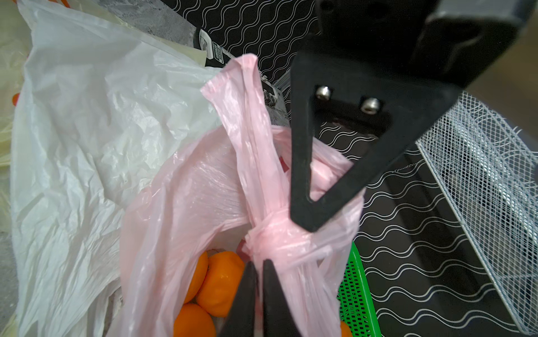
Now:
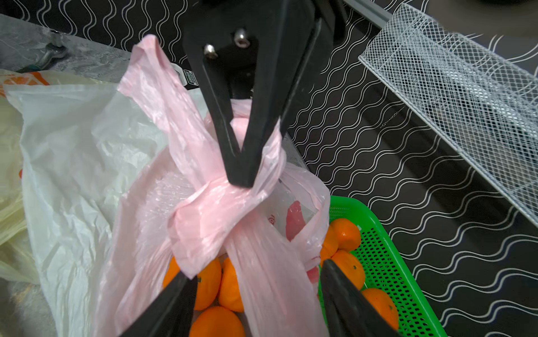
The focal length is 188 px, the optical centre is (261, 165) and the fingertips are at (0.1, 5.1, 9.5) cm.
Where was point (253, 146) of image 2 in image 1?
[335, 203]
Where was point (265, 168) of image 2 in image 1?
[340, 226]
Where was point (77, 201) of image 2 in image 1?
[74, 152]
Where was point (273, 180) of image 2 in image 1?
[346, 242]
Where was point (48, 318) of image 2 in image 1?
[9, 273]
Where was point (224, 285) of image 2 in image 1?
[208, 285]
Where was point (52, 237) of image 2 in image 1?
[37, 186]
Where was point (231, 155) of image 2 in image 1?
[304, 198]
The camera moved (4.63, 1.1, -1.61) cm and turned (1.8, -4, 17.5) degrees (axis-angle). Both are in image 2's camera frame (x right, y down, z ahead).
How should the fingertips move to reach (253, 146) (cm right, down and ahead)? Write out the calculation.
In image 1: (335, 203)
Lens distortion: small
Without the rotation = (335, 203) rotated by (-1.8, 4, -17.5) degrees = (360, 183)
Shift in x = 360 - 253 = 107 px
Pixels from centre = 360 - 261 = 99 px
Depth = (focal length * move right - pixels from centre * move ahead) / shift = (188 * 4.63 - 99 * (-1.61)) / 107 = (870.44 - (-159.39)) / 107 = 1029.83 / 107 = 9.6 cm
Right of the camera = (x - centre x) * depth / focal length = (253 - 261) * 9.6 / 188 = -0.4 cm
Down from the camera = (y - centre y) * depth / focal length = (146 - 165) * 9.6 / 188 = -1.0 cm
Offset = (right, down, depth) - fingertips = (-0.4, -1.0, 9.6) - (0.1, 5.1, 9.5) = (-0.5, -6.1, 0.1) cm
If I closed now, would that point be between the fingertips? no
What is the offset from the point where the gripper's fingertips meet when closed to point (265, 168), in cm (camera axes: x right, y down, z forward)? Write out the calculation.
In image 1: (340, 226)
Lens distortion: small
Without the rotation = (340, 226) rotated by (-1.8, 4, -17.5) degrees = (373, 205)
Shift in x = 373 - 265 = 108 px
Pixels from centre = 373 - 261 = 112 px
Depth = (focal length * move right - pixels from centre * move ahead) / shift = (188 * 4.63 - 112 * (-1.61)) / 108 = (870.44 - (-180.32)) / 108 = 1050.76 / 108 = 9.7 cm
Right of the camera = (x - centre x) * depth / focal length = (265 - 261) * 9.7 / 188 = 0.2 cm
Down from the camera = (y - centre y) * depth / focal length = (168 - 165) * 9.7 / 188 = 0.2 cm
Offset = (right, down, depth) - fingertips = (0.2, 0.2, 9.7) - (0.1, 5.1, 9.5) = (0.1, -4.9, 0.2) cm
If I closed now, would that point be between the fingertips? no
